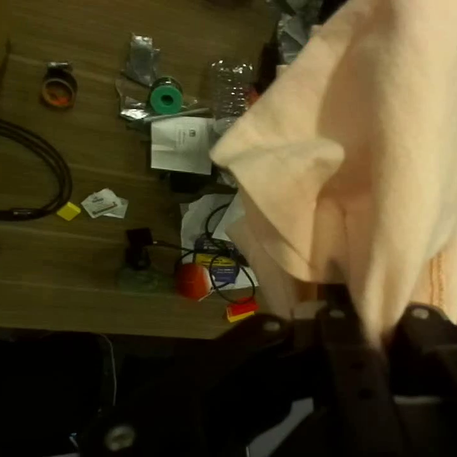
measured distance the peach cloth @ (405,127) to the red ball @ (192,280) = 89cm
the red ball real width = 7cm
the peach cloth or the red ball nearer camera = the peach cloth
